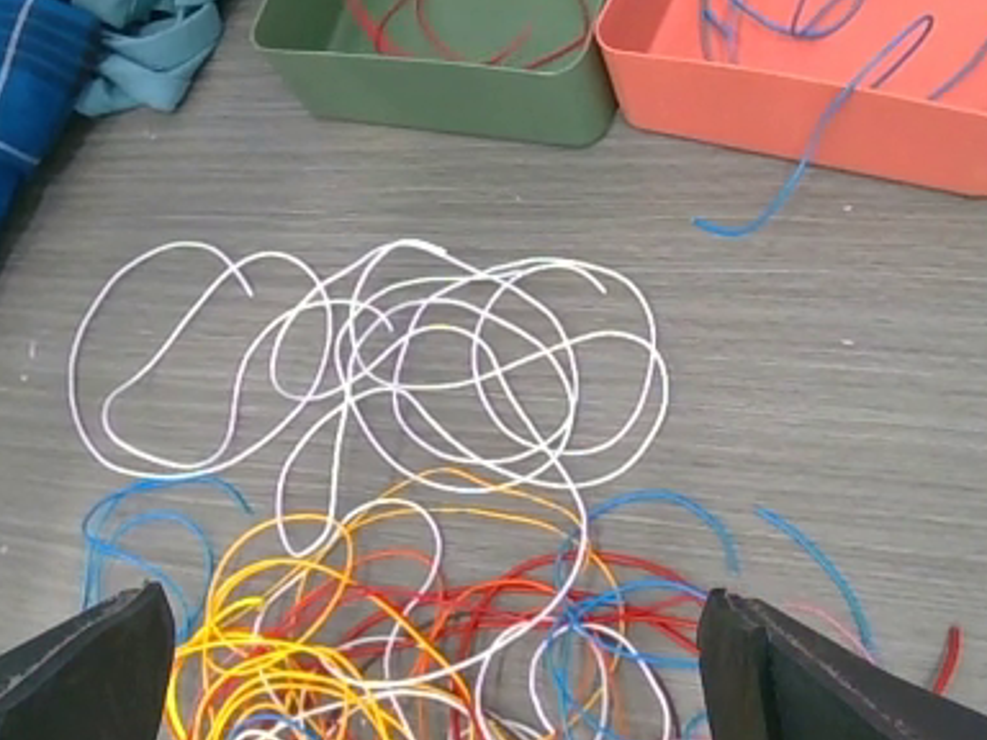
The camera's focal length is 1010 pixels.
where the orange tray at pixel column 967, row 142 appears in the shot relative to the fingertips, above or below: Above.
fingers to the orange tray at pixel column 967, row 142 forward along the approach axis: 27.5 centimeters.
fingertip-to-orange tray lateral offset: Right by 20.1 centimeters.
